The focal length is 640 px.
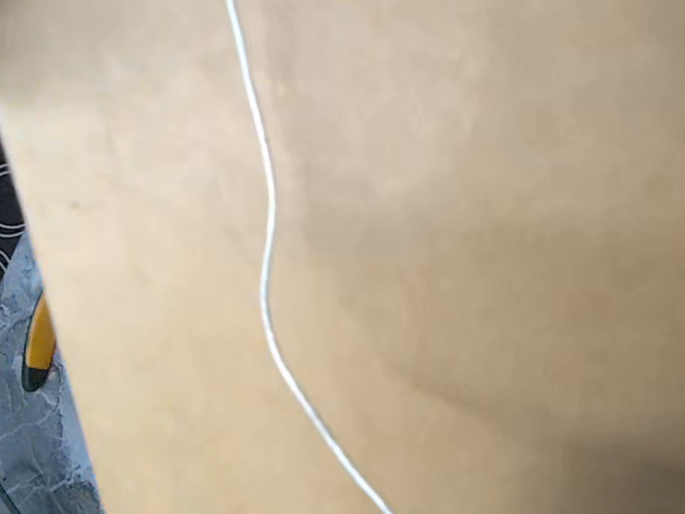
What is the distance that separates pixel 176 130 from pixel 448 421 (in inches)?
2.61

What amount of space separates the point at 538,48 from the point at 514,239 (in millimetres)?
27

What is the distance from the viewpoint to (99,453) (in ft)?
0.468

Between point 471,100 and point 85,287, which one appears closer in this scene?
point 471,100

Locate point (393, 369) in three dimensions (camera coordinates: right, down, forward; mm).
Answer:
(10, 19, 115)

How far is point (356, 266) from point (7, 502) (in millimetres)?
498

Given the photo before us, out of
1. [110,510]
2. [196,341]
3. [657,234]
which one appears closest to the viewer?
[657,234]

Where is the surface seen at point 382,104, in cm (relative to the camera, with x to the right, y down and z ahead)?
(0.7, -2.1, 9.9)

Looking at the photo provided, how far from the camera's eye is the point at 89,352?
0.133 m

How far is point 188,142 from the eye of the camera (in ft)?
0.363

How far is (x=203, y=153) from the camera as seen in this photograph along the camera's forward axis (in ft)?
0.363

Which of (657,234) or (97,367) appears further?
(97,367)

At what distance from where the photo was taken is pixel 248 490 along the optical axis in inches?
5.34

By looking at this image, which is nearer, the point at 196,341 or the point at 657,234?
the point at 657,234

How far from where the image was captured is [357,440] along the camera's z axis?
12.3 centimetres

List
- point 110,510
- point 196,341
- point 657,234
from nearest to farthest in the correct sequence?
1. point 657,234
2. point 196,341
3. point 110,510

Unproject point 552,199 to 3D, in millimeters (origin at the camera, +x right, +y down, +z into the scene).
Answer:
(33, -8, 96)

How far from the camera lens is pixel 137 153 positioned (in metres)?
0.114

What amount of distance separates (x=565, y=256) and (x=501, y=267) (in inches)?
0.41

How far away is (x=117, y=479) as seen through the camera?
0.472 ft

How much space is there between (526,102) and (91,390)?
3.96 inches

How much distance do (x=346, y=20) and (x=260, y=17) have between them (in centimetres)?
1.3

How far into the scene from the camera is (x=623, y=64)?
0.087m
